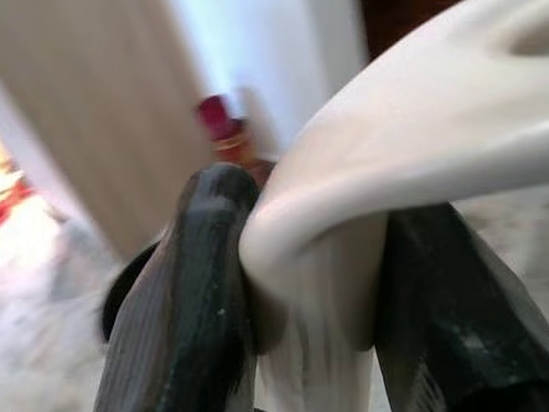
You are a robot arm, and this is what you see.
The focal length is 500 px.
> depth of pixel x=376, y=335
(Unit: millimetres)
It's 82 mm away.
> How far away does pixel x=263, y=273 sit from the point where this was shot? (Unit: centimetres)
Pixel x=263, y=273 sits about 6.6 cm away.
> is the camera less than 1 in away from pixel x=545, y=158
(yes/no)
No.
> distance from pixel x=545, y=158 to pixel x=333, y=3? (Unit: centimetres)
Roughly 101.4 cm in a straight line.
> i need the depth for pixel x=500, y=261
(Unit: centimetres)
Maybe 6.7 cm.
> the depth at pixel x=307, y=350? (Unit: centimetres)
7.8 cm, roughly.
